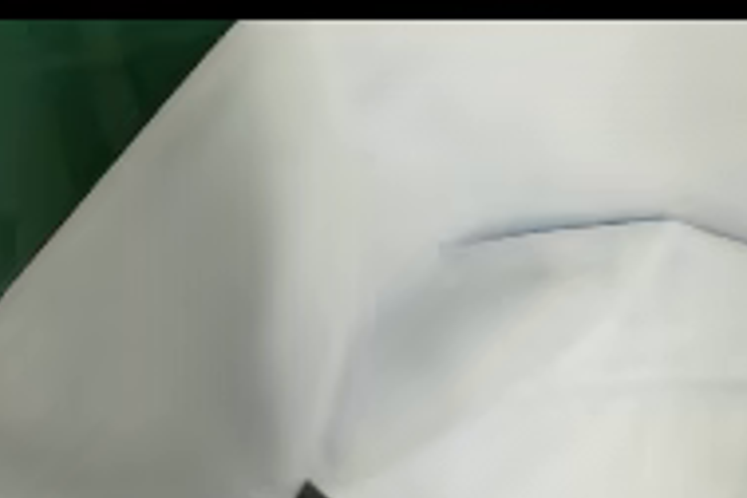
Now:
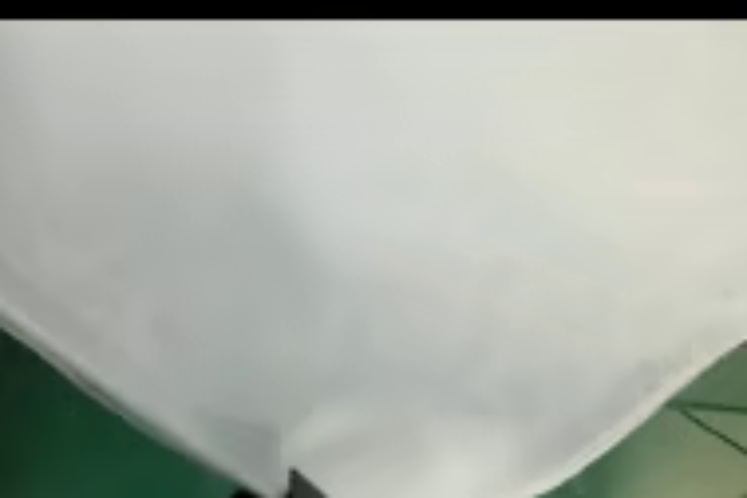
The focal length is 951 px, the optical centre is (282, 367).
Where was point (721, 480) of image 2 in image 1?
out of view
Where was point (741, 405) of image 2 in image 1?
out of view
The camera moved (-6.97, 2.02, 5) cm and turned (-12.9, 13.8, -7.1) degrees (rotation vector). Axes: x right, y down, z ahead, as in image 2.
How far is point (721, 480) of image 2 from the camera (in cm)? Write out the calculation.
Match in image 1: out of view, so can't triangulate
Depth by eye ≈ 46.4 cm
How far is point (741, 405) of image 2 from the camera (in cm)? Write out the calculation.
Match in image 1: out of view, so can't triangulate
Depth by eye ≈ 45.2 cm
